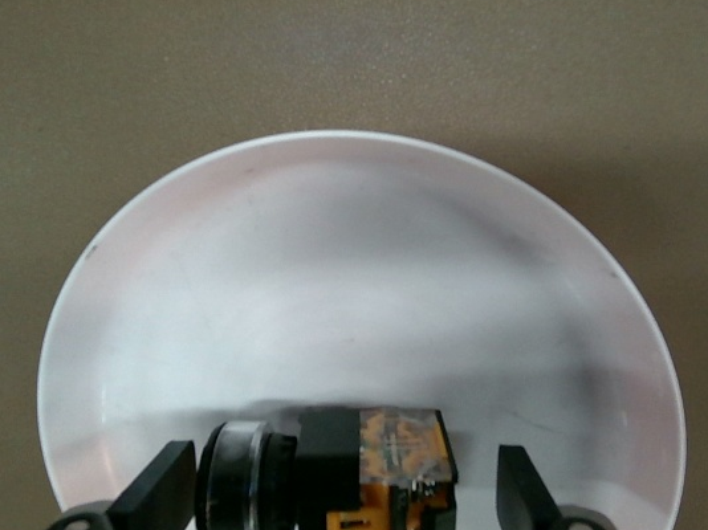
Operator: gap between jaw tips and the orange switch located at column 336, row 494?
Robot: Around 3.5 centimeters
